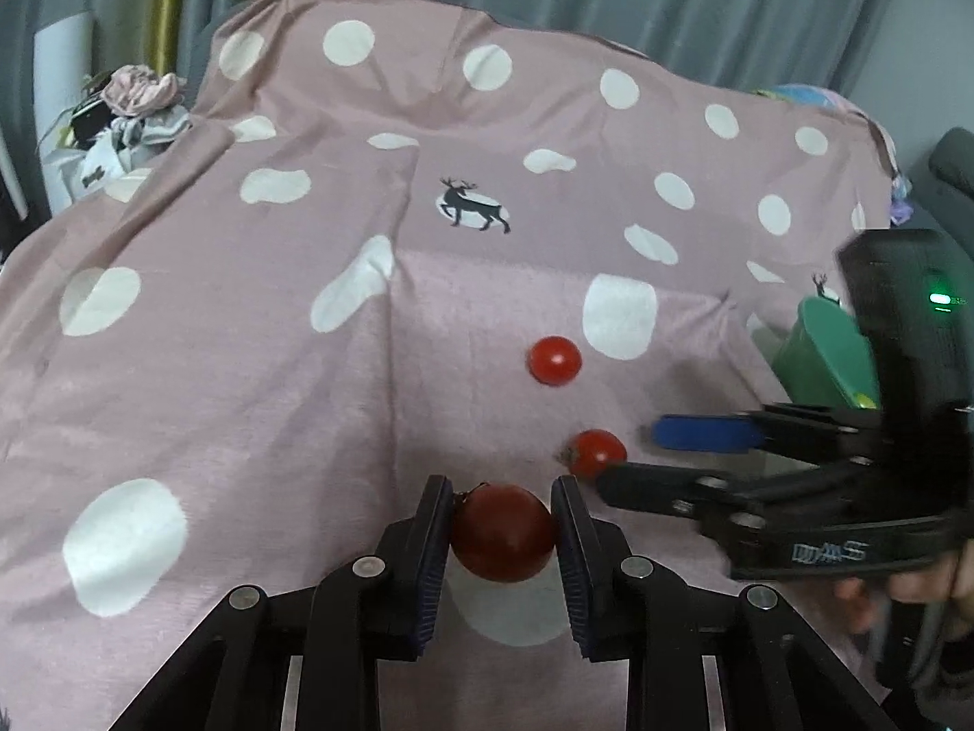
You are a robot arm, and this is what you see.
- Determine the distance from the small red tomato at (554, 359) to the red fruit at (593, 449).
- 6.2 cm
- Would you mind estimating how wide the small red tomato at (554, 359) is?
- 2.9 cm
